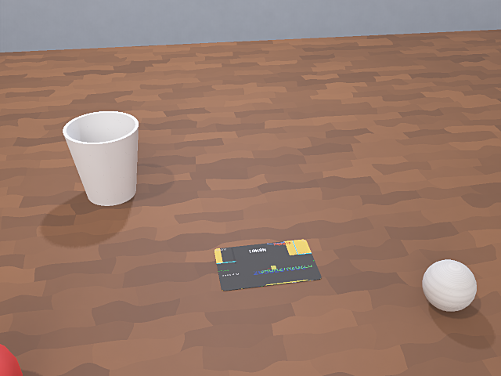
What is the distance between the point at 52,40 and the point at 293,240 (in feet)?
10.887

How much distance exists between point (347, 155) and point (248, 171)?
124 mm

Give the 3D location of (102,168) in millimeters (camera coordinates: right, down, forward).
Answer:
(-142, -19, 491)

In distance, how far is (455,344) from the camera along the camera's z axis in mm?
380

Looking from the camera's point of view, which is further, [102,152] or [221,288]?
[102,152]

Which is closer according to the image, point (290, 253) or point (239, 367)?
point (239, 367)

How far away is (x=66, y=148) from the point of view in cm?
62.2

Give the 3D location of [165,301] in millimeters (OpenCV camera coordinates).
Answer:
(-68, 91, 413)

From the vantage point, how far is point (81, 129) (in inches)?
20.53

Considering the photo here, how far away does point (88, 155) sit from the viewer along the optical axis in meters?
0.481

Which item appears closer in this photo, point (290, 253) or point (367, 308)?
point (367, 308)

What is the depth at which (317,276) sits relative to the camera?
1.434 ft

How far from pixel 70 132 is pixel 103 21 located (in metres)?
3.052

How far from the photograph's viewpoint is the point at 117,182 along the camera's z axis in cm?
50.7

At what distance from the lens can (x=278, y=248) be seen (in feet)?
1.534

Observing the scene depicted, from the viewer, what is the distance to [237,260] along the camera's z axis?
45.4 centimetres

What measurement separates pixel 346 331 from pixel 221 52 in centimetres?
65.1
